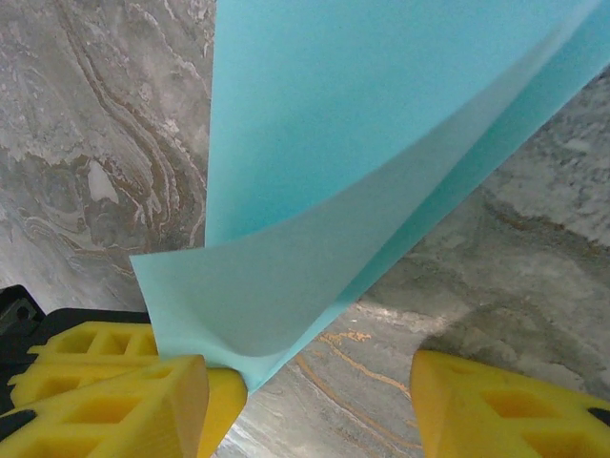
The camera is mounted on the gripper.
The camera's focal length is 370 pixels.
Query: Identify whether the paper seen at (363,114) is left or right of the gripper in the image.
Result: Right
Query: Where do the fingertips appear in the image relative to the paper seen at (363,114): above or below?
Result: Below
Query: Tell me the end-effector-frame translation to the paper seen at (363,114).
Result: Right 11 millimeters, then up 60 millimeters, then forward 13 millimeters
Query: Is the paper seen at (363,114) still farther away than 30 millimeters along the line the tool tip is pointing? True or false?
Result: False
